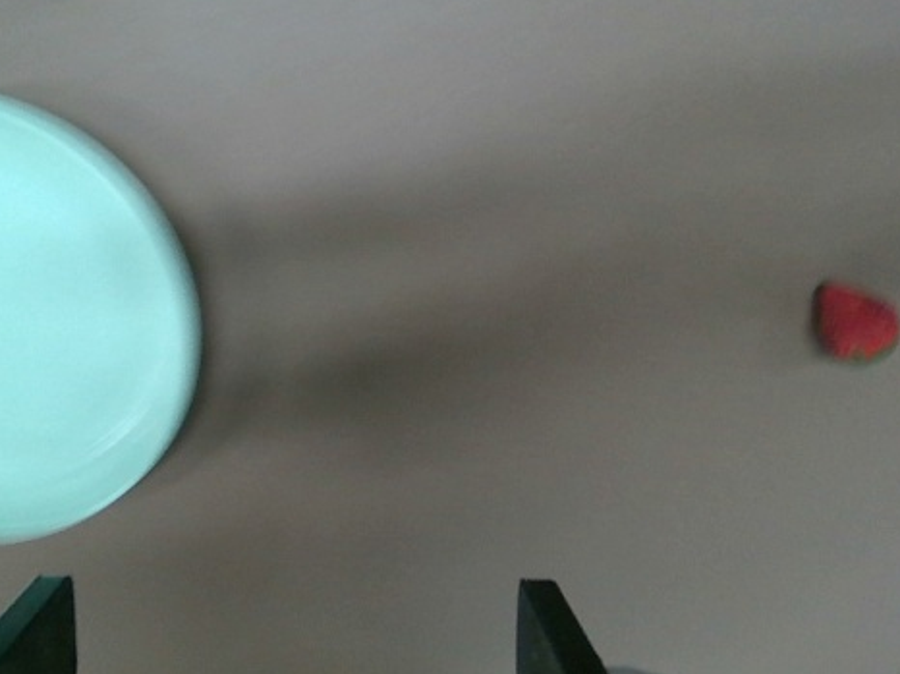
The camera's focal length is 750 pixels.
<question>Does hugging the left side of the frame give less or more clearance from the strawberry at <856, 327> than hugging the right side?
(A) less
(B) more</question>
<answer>(B) more</answer>
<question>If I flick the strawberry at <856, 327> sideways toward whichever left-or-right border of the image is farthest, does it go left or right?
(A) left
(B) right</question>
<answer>(A) left</answer>
